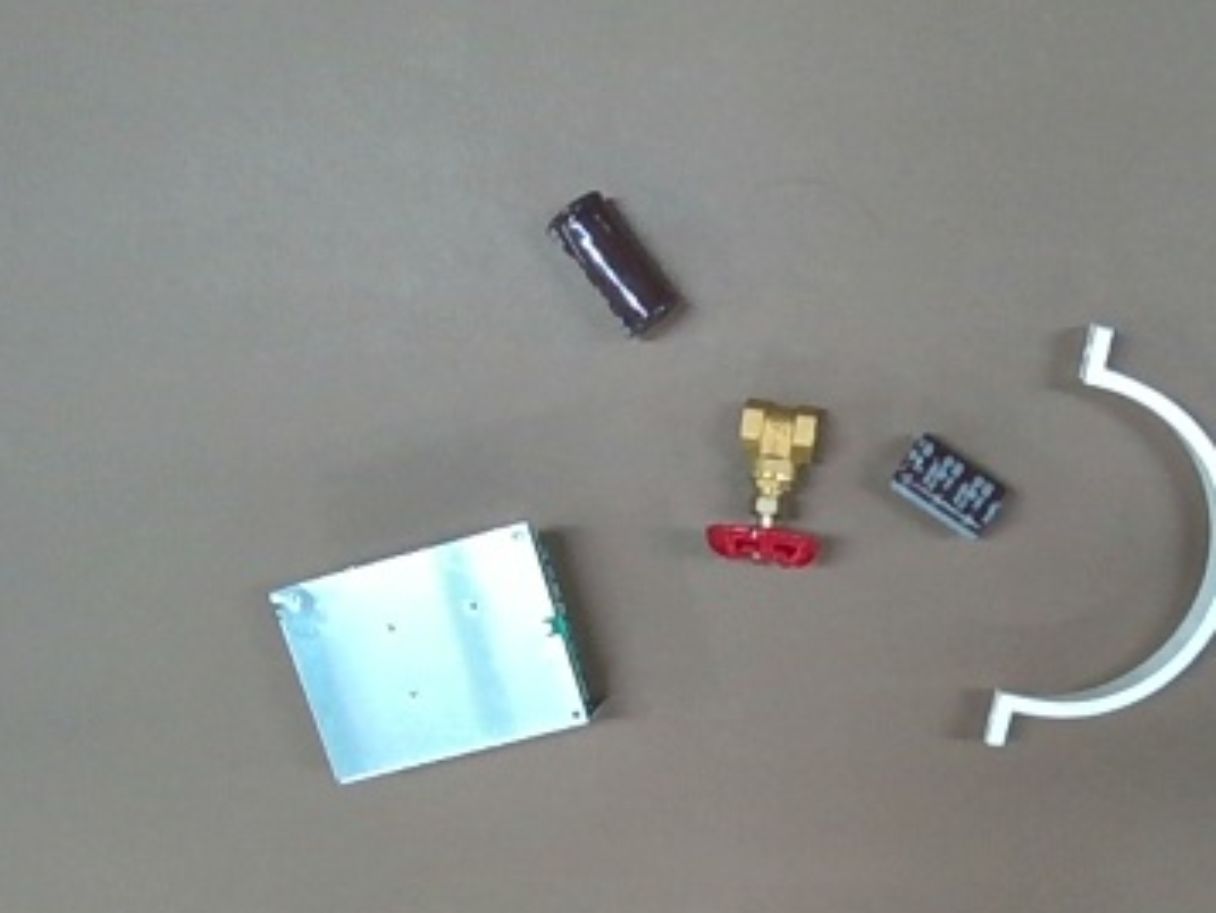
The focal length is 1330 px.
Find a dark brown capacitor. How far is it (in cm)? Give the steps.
Pixel: (590, 226)
Endpoints: (574, 205), (661, 322)
Size in pixels = √((661 - 574)² + (322 - 205)²) = 146 px
Physical size ≈ 6.4 cm
Distance = focal length · physical size / size in pixels = 1330 · 6.4 / 146 = 58.3 cm
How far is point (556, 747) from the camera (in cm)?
66.2
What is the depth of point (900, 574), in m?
0.633
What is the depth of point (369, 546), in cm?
64.6
